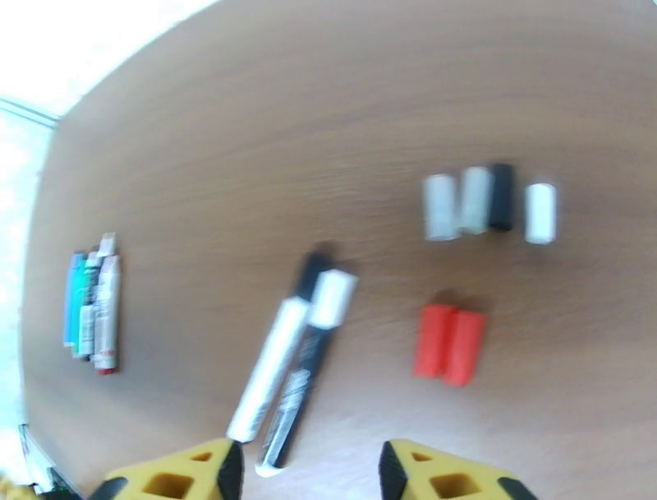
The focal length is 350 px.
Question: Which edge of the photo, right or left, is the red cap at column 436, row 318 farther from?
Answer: Left

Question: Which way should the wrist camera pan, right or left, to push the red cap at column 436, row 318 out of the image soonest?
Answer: Left

